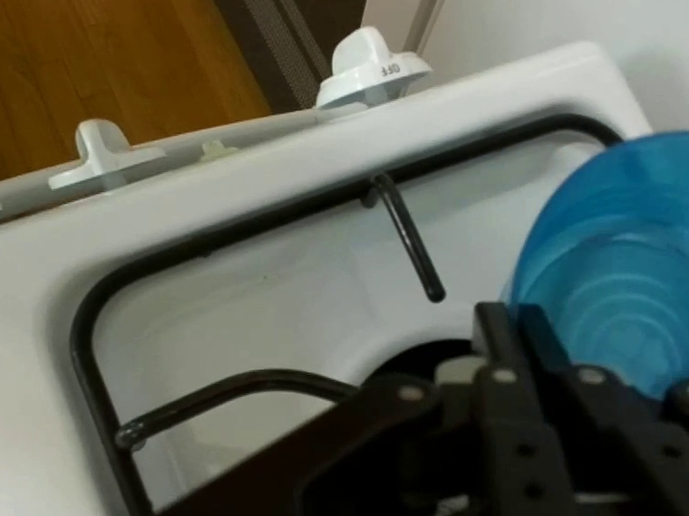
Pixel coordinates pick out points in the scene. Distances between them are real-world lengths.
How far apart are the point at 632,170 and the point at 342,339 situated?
128mm

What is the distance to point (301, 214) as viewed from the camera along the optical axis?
0.255m

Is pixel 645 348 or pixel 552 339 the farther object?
pixel 645 348

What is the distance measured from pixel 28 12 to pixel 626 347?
4.398 feet

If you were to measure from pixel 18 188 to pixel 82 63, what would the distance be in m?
1.069

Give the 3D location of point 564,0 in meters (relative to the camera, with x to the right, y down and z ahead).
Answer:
(0.125, -0.146, 0.376)

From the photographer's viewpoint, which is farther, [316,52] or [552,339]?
[316,52]

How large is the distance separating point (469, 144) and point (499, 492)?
8.07 inches

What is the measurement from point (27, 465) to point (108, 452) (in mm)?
24

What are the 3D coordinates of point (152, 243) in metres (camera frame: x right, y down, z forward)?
(-0.069, -0.005, 0.244)

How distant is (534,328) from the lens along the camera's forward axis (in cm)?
15.0

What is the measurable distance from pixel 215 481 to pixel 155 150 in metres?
0.219

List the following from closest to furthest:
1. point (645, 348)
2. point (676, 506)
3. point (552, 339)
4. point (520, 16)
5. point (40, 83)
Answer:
1. point (676, 506)
2. point (552, 339)
3. point (645, 348)
4. point (520, 16)
5. point (40, 83)

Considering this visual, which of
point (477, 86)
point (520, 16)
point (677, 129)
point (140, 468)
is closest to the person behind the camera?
point (140, 468)

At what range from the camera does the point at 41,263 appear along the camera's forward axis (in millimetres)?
237

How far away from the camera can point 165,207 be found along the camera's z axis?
0.248 metres

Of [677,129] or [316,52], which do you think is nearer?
[677,129]

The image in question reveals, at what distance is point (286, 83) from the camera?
4.047 feet

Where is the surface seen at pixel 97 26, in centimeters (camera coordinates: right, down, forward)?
(-45.3, -42.6, 127.4)

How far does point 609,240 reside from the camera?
19.9cm

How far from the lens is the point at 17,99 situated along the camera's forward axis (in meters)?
1.217

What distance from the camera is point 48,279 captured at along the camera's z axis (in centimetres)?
23.5

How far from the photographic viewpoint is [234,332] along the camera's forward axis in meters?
0.254
